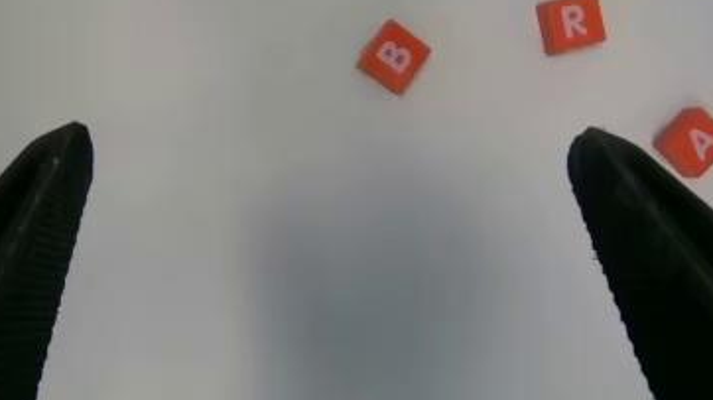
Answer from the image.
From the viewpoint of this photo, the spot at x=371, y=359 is 38.0 cm away.
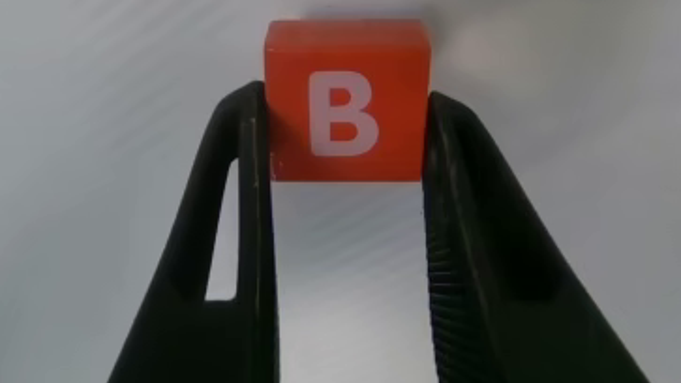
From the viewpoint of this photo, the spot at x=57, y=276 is 17.8 cm away.
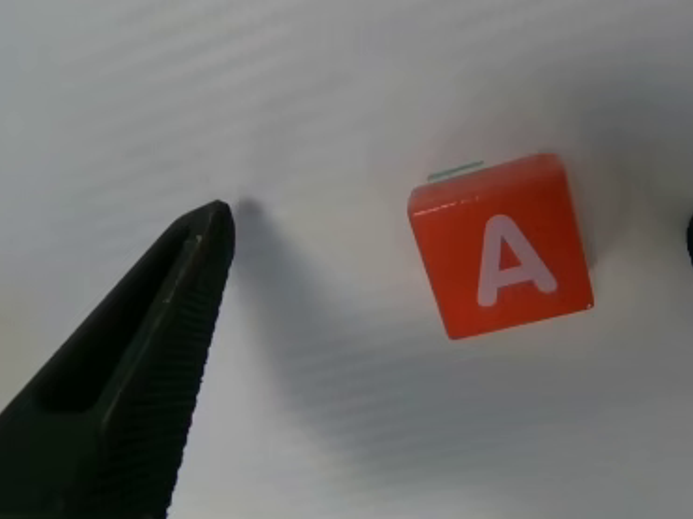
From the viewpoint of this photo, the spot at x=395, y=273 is 13.3 cm away.
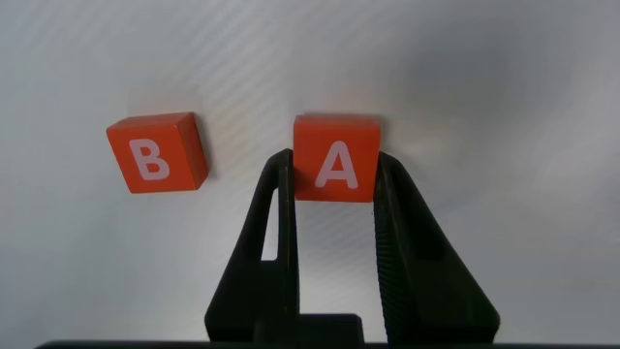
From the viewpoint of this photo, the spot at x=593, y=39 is 10.7 cm away.
